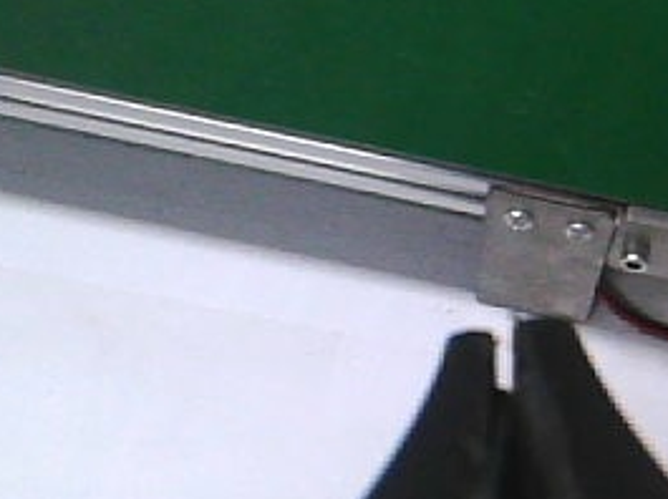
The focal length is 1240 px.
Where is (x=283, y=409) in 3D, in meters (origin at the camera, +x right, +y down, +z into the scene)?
(-0.013, 0.044, 0.360)

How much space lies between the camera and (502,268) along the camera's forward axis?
0.341 m

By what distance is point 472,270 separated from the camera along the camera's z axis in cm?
37.1

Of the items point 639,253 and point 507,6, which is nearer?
point 639,253

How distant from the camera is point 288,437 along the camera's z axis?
0.356 m

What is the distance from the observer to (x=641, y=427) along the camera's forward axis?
35.2cm

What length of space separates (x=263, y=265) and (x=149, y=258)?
0.033 meters

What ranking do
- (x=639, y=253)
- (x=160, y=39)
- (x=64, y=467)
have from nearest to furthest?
(x=639, y=253) < (x=160, y=39) < (x=64, y=467)

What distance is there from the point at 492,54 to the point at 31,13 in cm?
12.1

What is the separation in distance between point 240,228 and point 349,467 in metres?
0.080

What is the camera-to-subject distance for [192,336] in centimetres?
37.0

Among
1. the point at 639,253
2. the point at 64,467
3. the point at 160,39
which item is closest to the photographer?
the point at 639,253

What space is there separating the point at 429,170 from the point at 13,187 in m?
0.144

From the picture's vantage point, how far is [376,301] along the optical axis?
37.2 centimetres

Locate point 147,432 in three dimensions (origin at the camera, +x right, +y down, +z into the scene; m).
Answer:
(-0.050, 0.049, 0.359)

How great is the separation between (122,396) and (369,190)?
0.094m

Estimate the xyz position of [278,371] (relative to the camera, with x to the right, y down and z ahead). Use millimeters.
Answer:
(-15, 34, 365)

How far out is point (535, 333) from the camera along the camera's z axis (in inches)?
4.40

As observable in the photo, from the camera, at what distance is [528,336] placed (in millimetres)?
111

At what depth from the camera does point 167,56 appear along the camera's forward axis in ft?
1.072

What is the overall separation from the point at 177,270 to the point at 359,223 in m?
0.055

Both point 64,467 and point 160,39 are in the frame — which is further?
point 64,467
